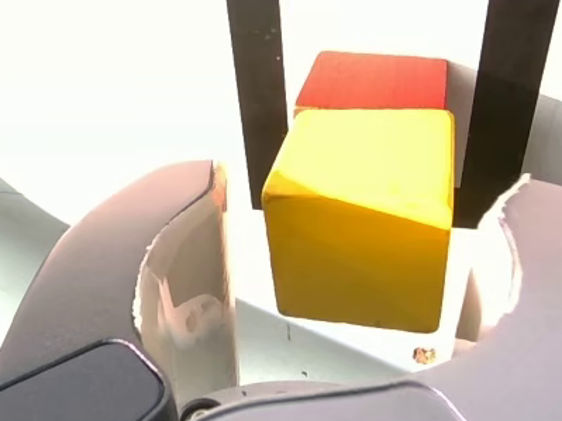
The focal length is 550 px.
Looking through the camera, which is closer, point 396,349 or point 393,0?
point 393,0

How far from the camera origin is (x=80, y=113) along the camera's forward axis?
222 mm

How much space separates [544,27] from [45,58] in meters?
0.174

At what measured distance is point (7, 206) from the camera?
27.0 cm

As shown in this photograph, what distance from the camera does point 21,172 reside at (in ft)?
0.828

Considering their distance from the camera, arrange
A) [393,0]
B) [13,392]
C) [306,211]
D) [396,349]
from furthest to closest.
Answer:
[396,349] > [393,0] > [306,211] > [13,392]

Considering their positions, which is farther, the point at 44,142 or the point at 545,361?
the point at 44,142

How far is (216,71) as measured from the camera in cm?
19.7

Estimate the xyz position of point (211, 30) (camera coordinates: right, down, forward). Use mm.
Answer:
(-24, -62, 188)

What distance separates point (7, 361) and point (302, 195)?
68 mm

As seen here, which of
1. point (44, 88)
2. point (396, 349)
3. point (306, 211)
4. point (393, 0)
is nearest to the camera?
point (306, 211)

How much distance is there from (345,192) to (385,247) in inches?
0.55

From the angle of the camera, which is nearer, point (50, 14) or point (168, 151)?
point (50, 14)

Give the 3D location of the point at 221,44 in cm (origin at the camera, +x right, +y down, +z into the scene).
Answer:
(-2.1, -5.8, 19.0)

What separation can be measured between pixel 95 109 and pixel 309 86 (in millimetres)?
102

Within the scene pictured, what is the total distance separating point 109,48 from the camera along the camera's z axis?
0.201 metres

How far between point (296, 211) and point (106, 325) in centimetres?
5.6

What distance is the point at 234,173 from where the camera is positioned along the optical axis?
0.732 ft

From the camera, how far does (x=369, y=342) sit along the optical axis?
10.47 inches

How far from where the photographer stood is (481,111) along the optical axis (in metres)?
0.185

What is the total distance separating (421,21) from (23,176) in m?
0.190

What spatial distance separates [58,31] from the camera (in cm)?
20.1

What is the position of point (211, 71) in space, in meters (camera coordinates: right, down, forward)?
(-0.025, -0.050, 0.197)
